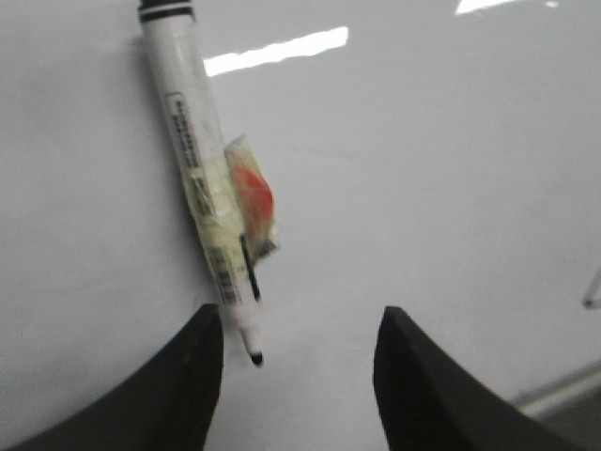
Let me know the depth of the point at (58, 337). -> That's 17.4 cm.
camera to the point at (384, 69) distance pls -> Maybe 17.6 cm.
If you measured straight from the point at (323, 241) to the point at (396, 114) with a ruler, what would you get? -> That's roughly 5.9 cm.
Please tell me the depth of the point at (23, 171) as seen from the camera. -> 15.3 cm.
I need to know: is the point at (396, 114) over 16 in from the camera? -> No
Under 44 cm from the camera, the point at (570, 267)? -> Yes
